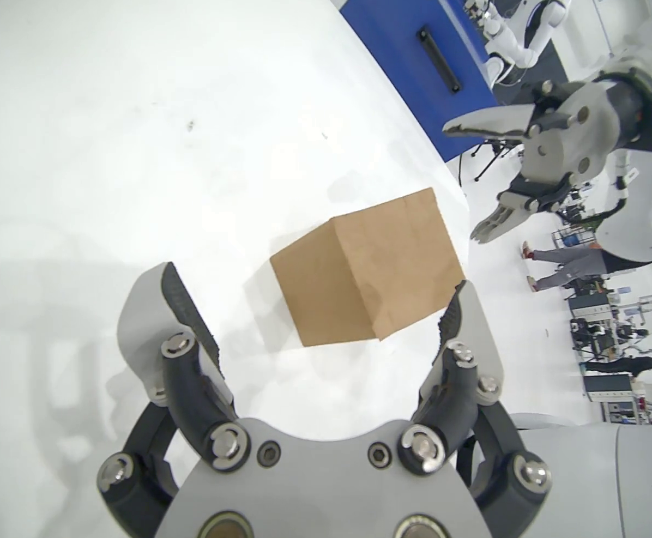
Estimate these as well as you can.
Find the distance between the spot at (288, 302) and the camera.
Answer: About 0.213 meters.
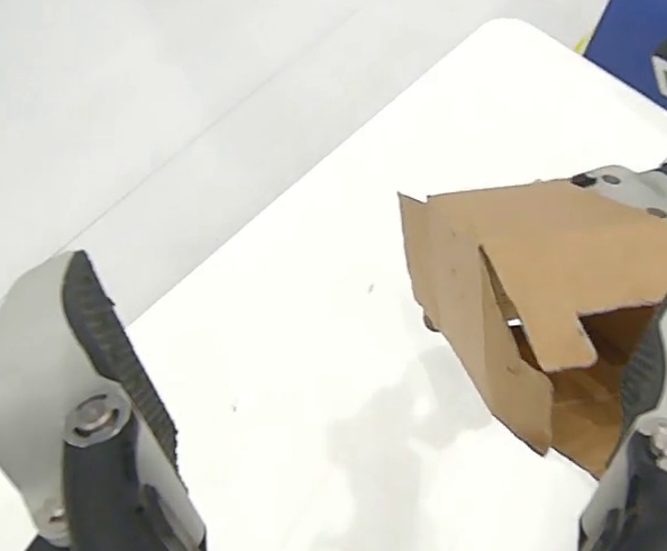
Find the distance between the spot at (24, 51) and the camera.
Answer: About 1.701 meters.
